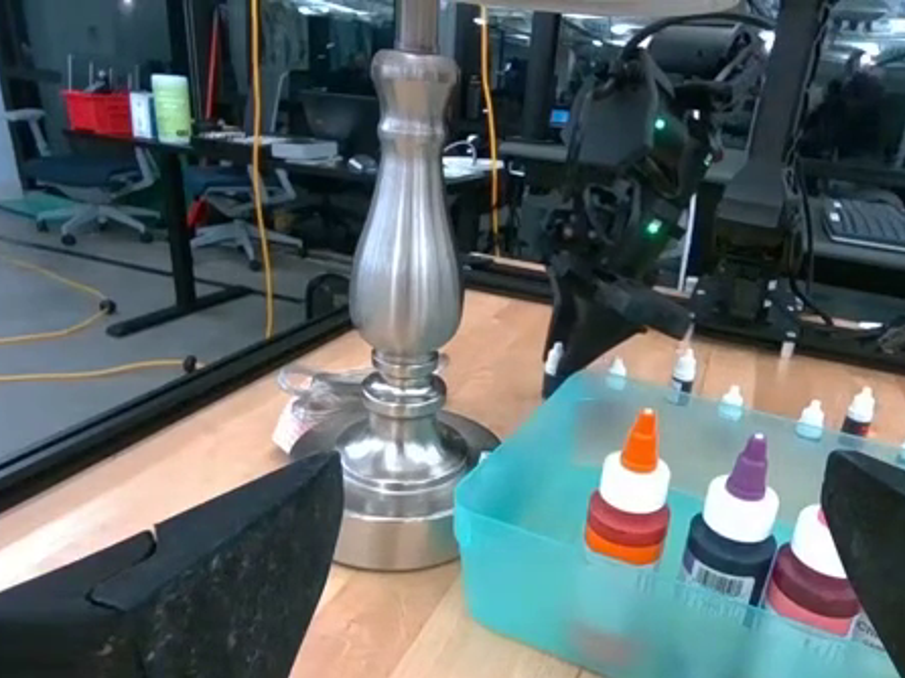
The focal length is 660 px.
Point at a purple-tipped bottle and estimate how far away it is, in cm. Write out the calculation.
Location: (731, 549)
Endpoints: (717, 591), (763, 437)
Size in the image = sqrt((763 - 717)**2 + (591 - 437)**2) = 161 px
Physical size ~ 6.2 cm
Depth = focal length * physical size / size in the image = 660 * 6.2 / 161 = 25.4 cm
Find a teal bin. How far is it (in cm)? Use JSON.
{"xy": [709, 652], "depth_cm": 25.5}
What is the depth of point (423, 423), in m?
0.365
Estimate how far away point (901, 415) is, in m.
0.613
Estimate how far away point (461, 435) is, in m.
0.407
